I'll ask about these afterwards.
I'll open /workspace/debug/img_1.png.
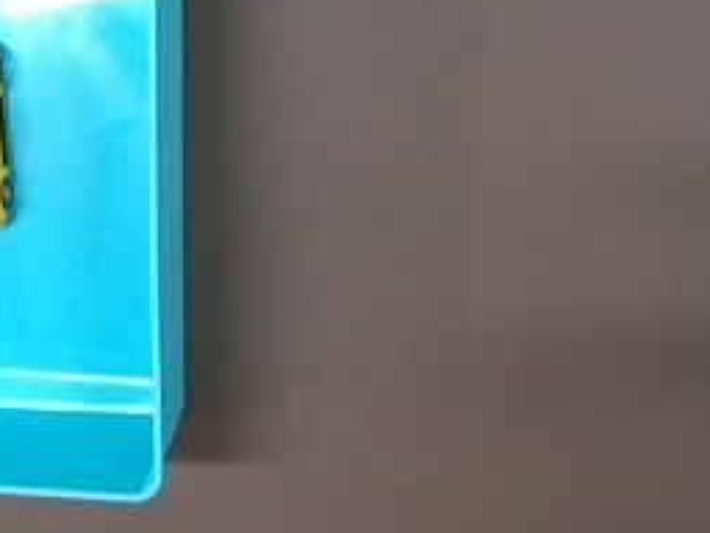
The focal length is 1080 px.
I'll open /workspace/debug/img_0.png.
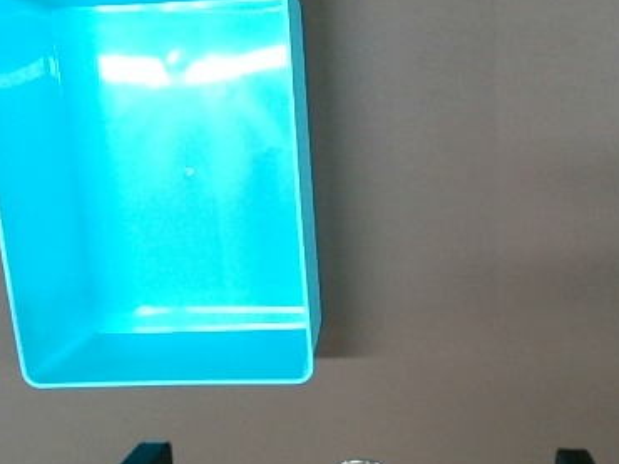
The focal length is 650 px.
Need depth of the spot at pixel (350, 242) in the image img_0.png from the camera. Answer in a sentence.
In camera coordinates, the spot at pixel (350, 242) in the image img_0.png has a depth of 23.6 inches.
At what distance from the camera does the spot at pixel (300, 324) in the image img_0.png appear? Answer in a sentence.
From the lens, the spot at pixel (300, 324) in the image img_0.png is about 24.6 inches away.
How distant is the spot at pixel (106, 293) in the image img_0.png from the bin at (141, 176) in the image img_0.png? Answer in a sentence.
As the crow flies, the bin at (141, 176) in the image img_0.png to the spot at pixel (106, 293) in the image img_0.png is 4.7 inches.
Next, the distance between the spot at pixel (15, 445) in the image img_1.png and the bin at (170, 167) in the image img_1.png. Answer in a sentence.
The 3D distance between the spot at pixel (15, 445) in the image img_1.png and the bin at (170, 167) in the image img_1.png comes to 6.8 inches.
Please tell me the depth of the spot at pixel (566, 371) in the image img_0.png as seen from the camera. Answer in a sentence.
Looking through the camera, the spot at pixel (566, 371) in the image img_0.png is about 23.1 inches away.
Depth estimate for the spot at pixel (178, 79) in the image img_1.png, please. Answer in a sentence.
Measured from the camera, the spot at pixel (178, 79) in the image img_1.png is 22.4 inches away.
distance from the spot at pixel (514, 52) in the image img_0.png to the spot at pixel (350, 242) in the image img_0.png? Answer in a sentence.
The distance from the spot at pixel (514, 52) in the image img_0.png to the spot at pixel (350, 242) in the image img_0.png is 8.7 inches.
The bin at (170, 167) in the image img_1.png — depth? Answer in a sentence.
Seen from the camera, the bin at (170, 167) in the image img_1.png lies at a depth of 21.5 inches.
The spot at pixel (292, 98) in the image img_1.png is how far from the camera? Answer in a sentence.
The range from the camera to the spot at pixel (292, 98) in the image img_1.png is 23.2 inches.
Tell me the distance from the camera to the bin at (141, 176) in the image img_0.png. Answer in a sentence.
Relative to the camera, the bin at (141, 176) in the image img_0.png sits at a depth of 24.5 inches.
